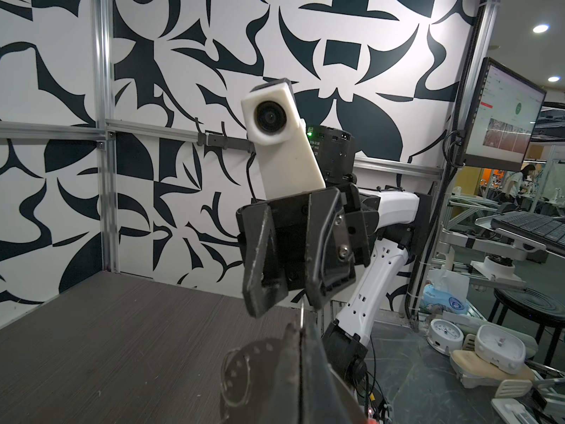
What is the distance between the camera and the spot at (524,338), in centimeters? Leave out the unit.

55.1

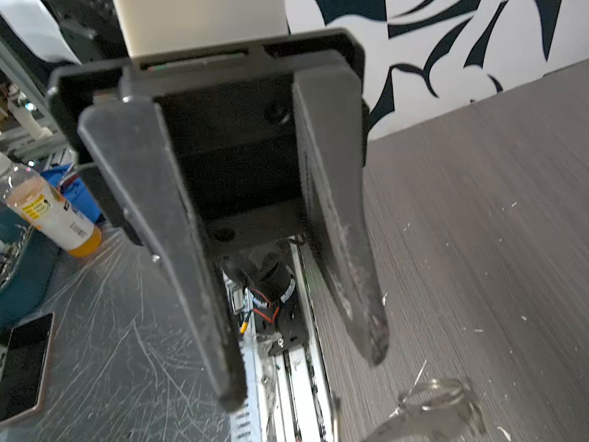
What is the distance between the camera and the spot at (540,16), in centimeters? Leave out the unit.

65.9

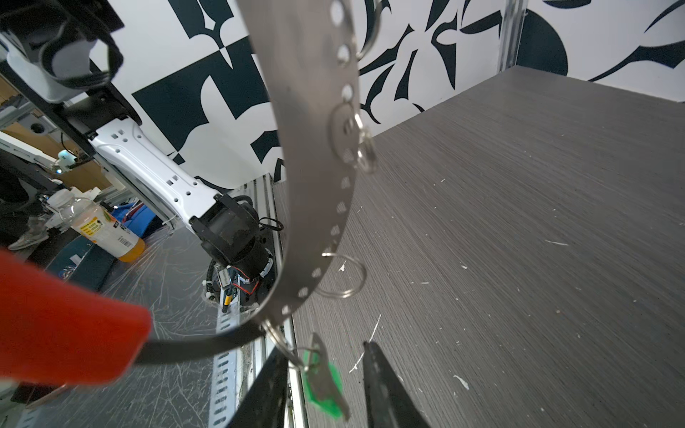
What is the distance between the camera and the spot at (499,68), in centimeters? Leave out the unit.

68.0

